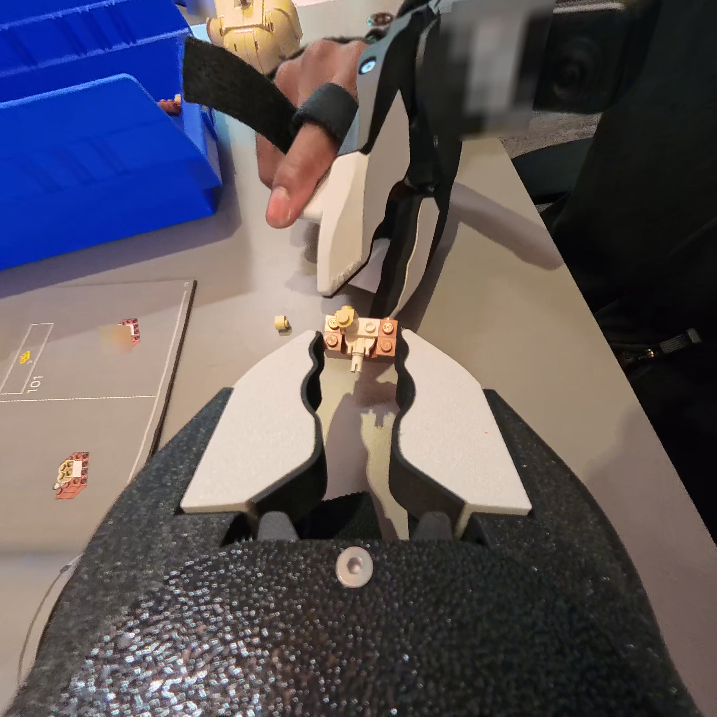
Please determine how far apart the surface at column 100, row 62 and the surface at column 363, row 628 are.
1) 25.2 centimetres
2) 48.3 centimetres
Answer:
2
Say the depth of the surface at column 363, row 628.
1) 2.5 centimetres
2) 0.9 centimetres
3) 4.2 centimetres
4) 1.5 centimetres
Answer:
3
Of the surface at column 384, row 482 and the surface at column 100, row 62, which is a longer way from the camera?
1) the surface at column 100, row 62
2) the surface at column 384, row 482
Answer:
1
